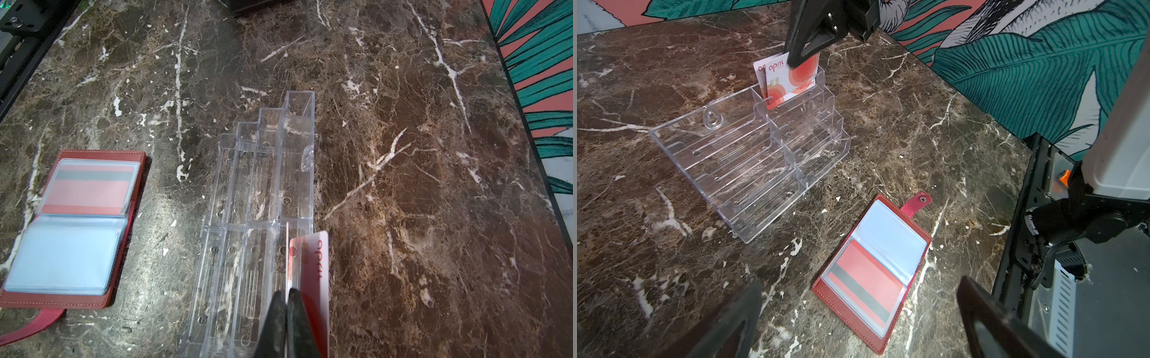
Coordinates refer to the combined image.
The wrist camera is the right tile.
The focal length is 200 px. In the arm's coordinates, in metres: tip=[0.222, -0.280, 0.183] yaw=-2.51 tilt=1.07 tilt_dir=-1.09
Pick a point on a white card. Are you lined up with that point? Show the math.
White card: pixel (791, 77)
Where the gripper would land, going straight down: (816, 304)
Gap right in the picture ≈ -0.065 m
Gap up in the picture ≈ 0.221 m
Picture right, in the arm's axes = (cos(yaw), sin(yaw)) = (cos(-2.51), sin(-2.51)) = (-0.807, -0.590)
Picture up, in the arm's axes = (-sin(yaw), cos(yaw)) = (0.590, -0.807)
Move = gap right × picture right + gap up × picture up = -0.065 × (-0.807, -0.590) + 0.221 × (0.590, -0.807) = (0.183, -0.140) m
Target = tip + move = (0.222, -0.280) + (0.183, -0.140) = (0.405, -0.420) m
Length of the move = √(0.183² + (-0.140)²) = 0.230 m
Lined up (within 0.02 m)? 0.230 ≥ 0.02, so no
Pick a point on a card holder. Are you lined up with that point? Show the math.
Card holder: pixel (847, 309)
Where the gripper would land, going straight down: (816, 304)
Gap right in the picture ≈ 0.034 m
Gap up in the picture ≈ -0.005 m
Picture right, in the arm's axes = (cos(yaw), sin(yaw)) = (cos(-2.51), sin(-2.51)) = (-0.807, -0.590)
Picture up, in the arm's axes = (-sin(yaw), cos(yaw)) = (0.590, -0.807)
Move = gap right × picture right + gap up × picture up = 0.034 × (-0.807, -0.590) + (-0.005) × (0.590, -0.807) = (-0.030, -0.016) m
Target = tip + move = (0.222, -0.280) + (-0.030, -0.016) = (0.192, -0.296) m
Length of the move = √((-0.030)² + (-0.016)²) = 0.034 m
Lined up (within 0.02 m)? 0.034 ≥ 0.02, so no
